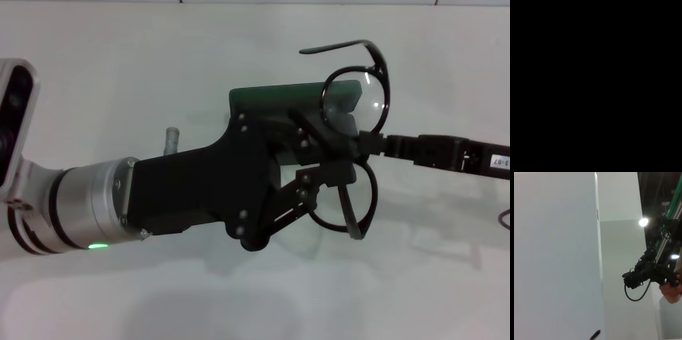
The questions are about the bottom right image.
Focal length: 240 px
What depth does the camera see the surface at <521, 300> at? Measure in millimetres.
785 millimetres

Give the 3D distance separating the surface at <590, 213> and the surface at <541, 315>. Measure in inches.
15.6 inches

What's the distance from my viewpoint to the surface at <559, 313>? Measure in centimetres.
77.1 centimetres

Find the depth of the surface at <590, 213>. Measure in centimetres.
90.1 centimetres

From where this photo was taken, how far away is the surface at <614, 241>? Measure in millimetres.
1962 millimetres

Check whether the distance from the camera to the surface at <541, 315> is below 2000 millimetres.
yes

